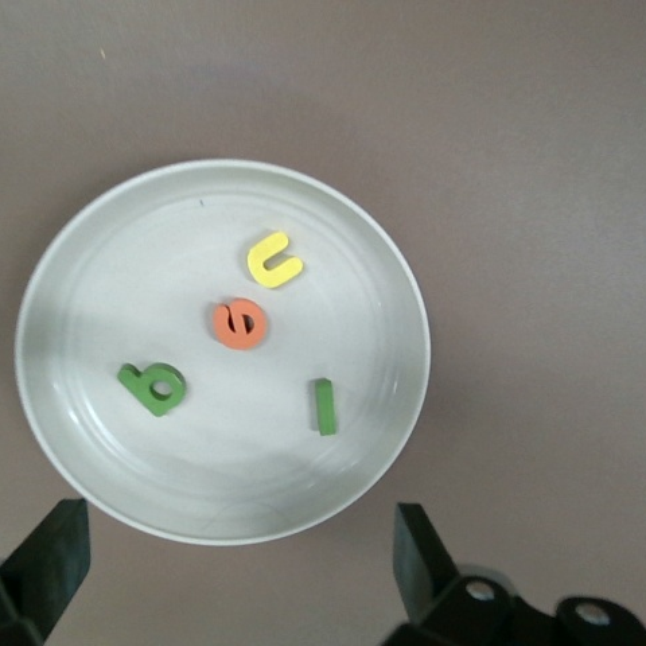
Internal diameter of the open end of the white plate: 19.1cm
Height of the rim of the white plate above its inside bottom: 2.5cm
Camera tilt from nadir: 19°
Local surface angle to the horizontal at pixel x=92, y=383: 15°
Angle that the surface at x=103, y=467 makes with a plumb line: 52°
